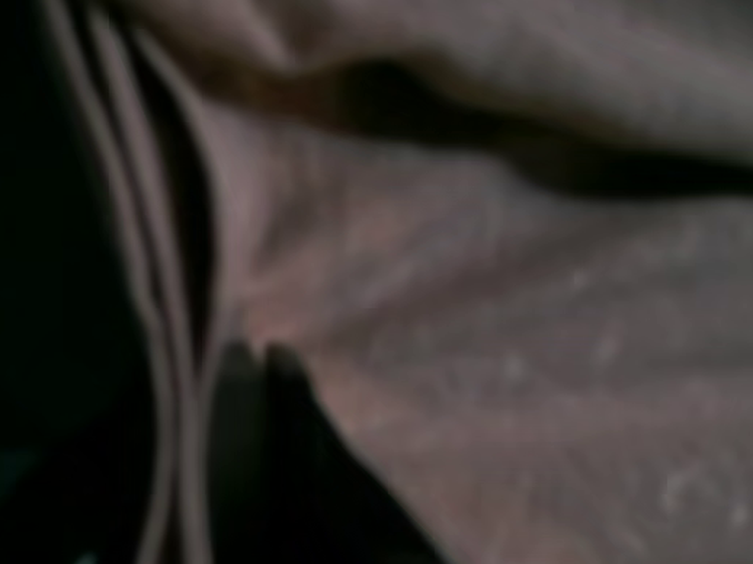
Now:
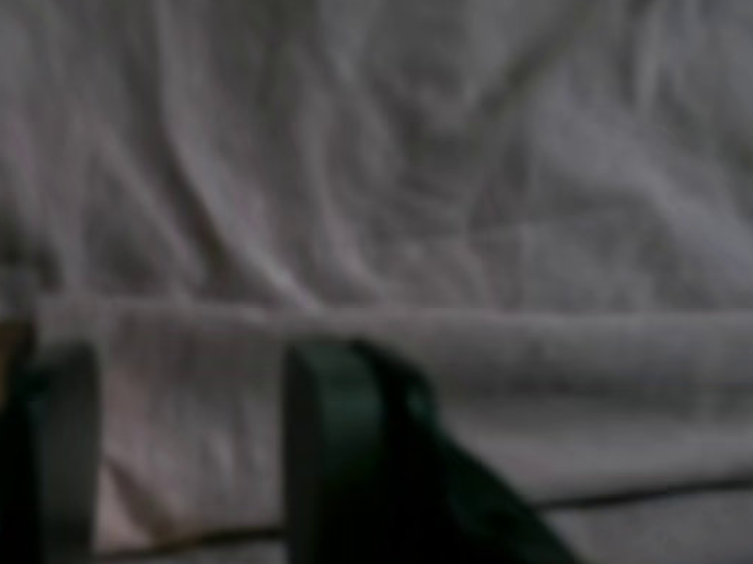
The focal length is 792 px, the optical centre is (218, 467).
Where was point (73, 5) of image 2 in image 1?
out of view
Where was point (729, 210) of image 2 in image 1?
out of view
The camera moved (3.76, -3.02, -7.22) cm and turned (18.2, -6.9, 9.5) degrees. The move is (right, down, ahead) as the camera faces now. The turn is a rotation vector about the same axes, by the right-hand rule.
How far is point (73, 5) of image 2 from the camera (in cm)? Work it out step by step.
Match in image 1: out of view, so can't triangulate
Depth: about 22.2 cm
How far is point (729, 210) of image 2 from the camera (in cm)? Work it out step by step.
Match in image 1: out of view, so can't triangulate
Depth: about 25.4 cm
